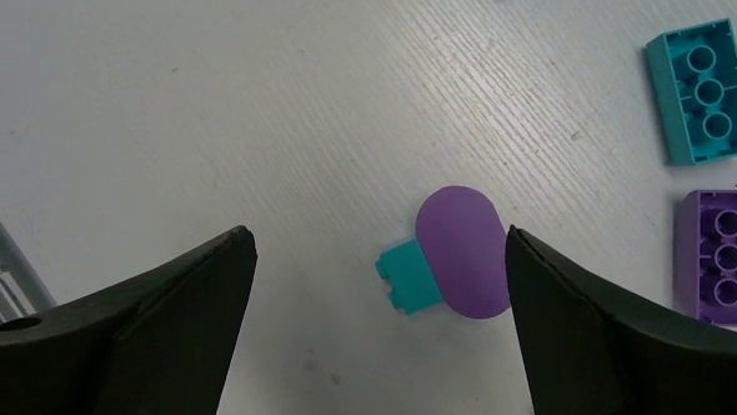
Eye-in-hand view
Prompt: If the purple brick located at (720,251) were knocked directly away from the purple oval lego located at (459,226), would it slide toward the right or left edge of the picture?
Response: right

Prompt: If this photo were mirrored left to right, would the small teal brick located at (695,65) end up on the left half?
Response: yes

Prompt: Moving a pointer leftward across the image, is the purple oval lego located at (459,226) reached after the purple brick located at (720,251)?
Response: yes

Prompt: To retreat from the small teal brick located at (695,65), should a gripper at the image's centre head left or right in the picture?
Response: left

